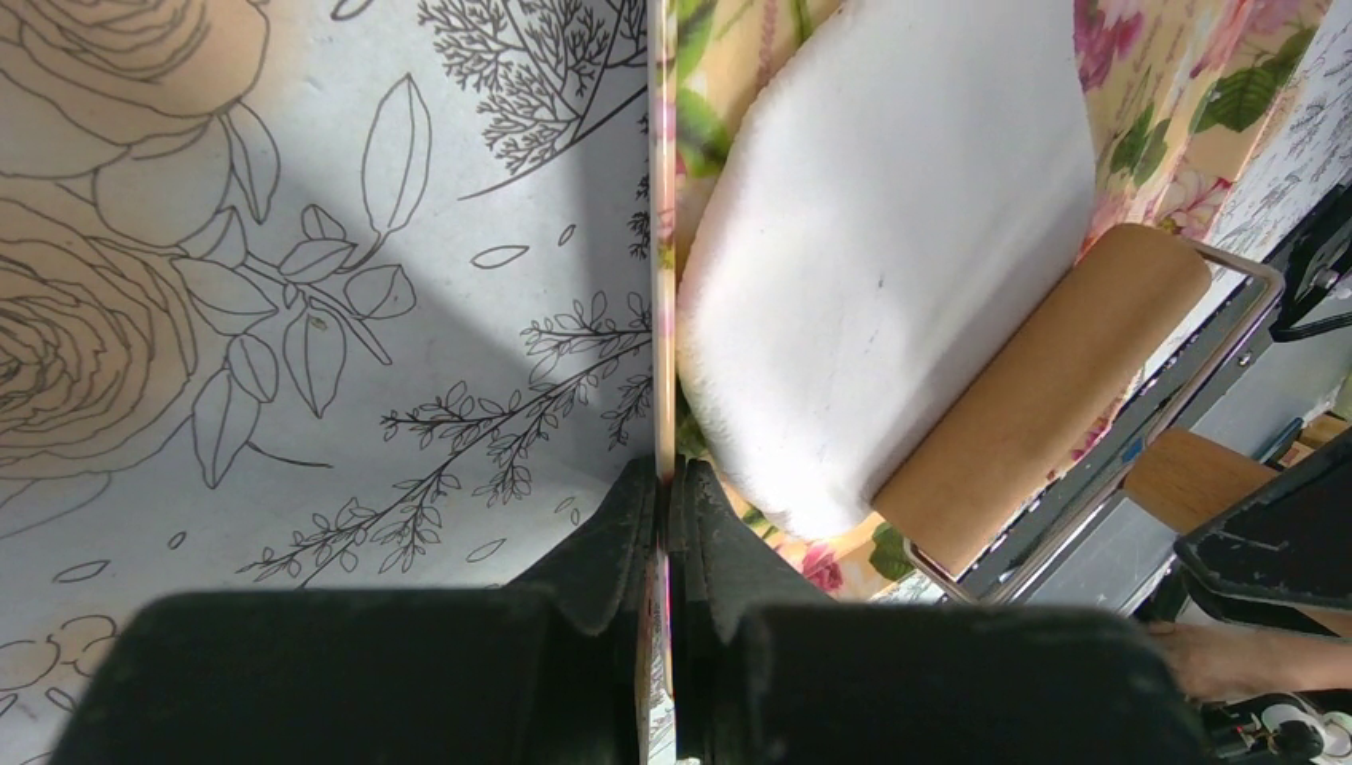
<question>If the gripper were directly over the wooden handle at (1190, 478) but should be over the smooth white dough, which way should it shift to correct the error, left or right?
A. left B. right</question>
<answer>A. left</answer>
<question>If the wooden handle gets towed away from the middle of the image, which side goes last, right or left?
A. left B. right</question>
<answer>A. left</answer>
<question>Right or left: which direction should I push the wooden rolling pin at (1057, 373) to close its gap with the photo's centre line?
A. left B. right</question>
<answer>A. left</answer>
